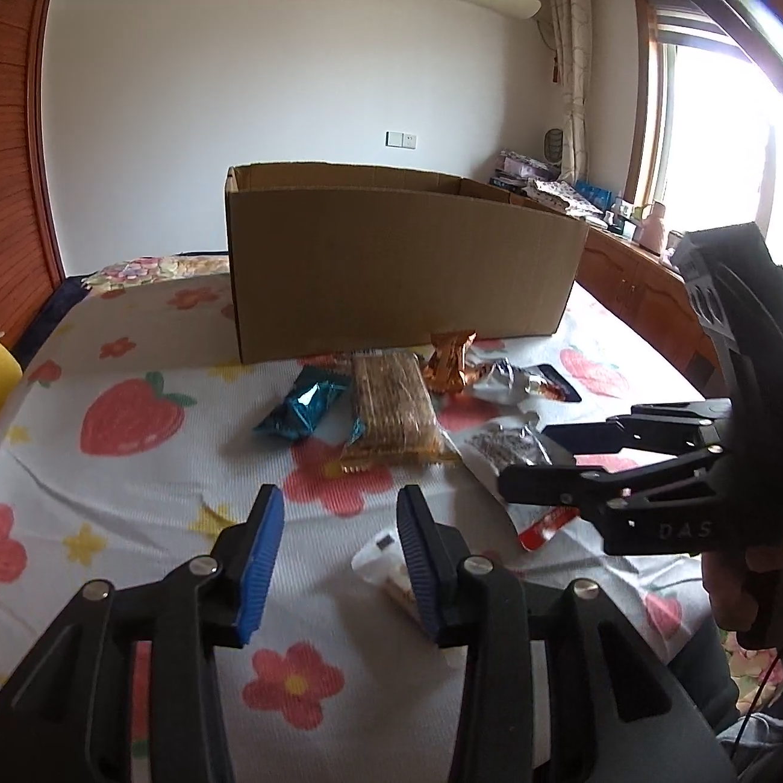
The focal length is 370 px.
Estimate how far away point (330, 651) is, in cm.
11.8
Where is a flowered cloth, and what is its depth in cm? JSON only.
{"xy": [134, 494], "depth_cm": 16.6}
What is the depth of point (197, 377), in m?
0.24
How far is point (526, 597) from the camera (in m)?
0.07
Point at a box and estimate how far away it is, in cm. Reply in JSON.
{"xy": [393, 271], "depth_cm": 24.0}
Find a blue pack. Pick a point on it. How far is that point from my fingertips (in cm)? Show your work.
Where the fingertips would meet: pixel (341, 496), depth ~ 13.1 cm
Blue pack: pixel (306, 404), depth ~ 20.2 cm
Forward = object depth - fingertip depth = 20.2 - 13.1 = 7.1 cm
Right of the fingertips ~ -1.9 cm
Down from the fingertips ~ -3.2 cm
Straight-line distance = sqrt(forward**2 + right**2 + down**2) = sqrt(7.1**2 + (-1.9)**2 + (-3.2)**2) = 8.0 cm
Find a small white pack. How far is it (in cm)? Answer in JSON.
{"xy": [387, 573], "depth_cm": 14.6}
